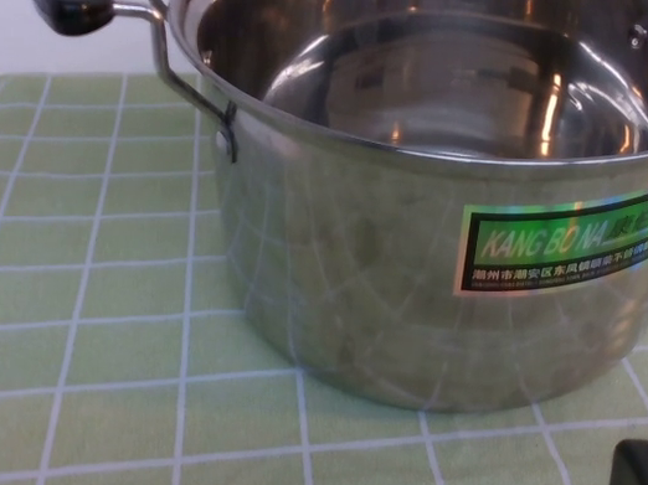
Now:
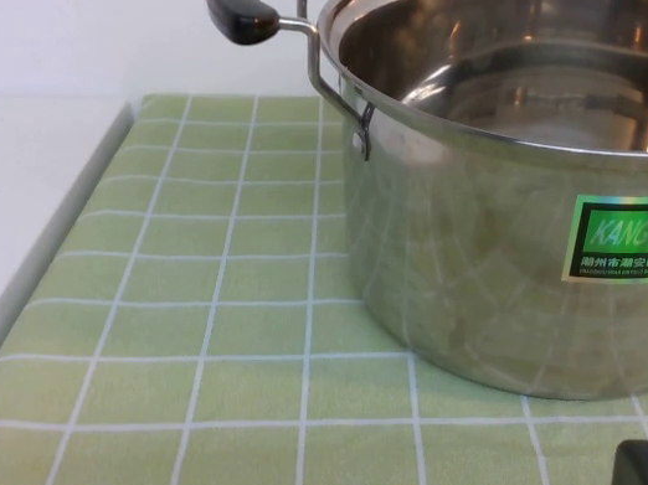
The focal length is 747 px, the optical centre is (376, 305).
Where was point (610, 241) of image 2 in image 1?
[502, 253]
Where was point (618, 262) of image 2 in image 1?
[512, 274]
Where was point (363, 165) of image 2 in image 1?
[230, 168]
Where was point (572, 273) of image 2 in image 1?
[464, 287]
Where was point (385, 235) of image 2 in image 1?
[261, 244]
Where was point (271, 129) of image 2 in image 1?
[142, 112]
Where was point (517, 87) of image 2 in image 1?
[403, 62]
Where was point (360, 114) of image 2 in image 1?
[223, 111]
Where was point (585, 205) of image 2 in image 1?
[473, 215]
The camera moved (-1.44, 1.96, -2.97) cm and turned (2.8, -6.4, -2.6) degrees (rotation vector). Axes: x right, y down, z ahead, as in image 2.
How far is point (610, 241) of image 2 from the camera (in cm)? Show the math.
Same point in image 1: (502, 253)
Lens distortion: small
Corrected for the turn = (502, 253) rotated by (-2.8, 6.4, 2.6) degrees = (591, 297)
Shift in y = 297 - 241 = 56 px
Pixels from centre = 297 - 305 = -8 px
Depth = (focal length · move down - pixels from centre · move ahead) / shift = (747 · 1.96 - (-8) · (-2.97)) / 56 = (1464.12 - 23.76) / 56 = 1440.36 / 56 = 25.7 cm
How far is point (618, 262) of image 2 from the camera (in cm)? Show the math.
Same point in image 1: (512, 274)
Lens distortion: small
Corrected for the turn = (512, 274) rotated by (-2.8, 6.4, 2.6) degrees = (601, 318)
Shift in y = 318 - 262 = 56 px
Pixels from centre = 318 - 305 = 13 px
Depth = (focal length · move down - pixels from centre · move ahead) / shift = (747 · 1.96 - 13 · (-2.97)) / 56 = (1464.12 - (-38.61)) / 56 = 1502.73 / 56 = 26.8 cm
